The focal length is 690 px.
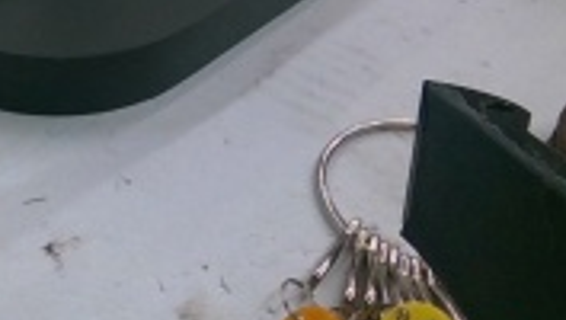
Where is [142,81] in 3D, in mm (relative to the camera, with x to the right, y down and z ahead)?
(-57, -32, 275)

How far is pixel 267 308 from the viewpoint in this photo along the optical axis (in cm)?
22.4

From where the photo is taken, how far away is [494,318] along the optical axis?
0.098 metres

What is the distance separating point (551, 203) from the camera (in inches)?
3.42

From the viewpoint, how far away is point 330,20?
0.356m

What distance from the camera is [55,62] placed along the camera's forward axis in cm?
24.8

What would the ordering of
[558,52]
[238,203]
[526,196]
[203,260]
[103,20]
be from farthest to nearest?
[558,52] → [103,20] → [238,203] → [203,260] → [526,196]

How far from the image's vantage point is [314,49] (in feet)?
1.096

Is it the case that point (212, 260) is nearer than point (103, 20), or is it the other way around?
point (212, 260)

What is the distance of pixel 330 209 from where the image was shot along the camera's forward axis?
0.258 m

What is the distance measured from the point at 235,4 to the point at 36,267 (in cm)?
14.8

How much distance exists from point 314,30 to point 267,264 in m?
0.149

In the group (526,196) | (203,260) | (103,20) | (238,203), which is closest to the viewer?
(526,196)

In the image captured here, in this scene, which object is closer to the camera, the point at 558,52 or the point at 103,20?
the point at 103,20

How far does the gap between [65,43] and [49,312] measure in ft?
0.458

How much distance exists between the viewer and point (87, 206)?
0.774ft

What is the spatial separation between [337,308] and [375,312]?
11 millimetres

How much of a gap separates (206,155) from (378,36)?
5.01 inches

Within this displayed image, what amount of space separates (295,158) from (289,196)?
0.021m

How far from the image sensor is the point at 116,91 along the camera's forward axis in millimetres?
269

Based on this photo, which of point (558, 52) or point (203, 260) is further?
point (558, 52)

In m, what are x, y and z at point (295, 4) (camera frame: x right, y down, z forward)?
(0.005, -0.080, 0.360)

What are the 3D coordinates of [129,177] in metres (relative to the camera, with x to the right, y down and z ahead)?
(-0.056, 0.007, 0.250)
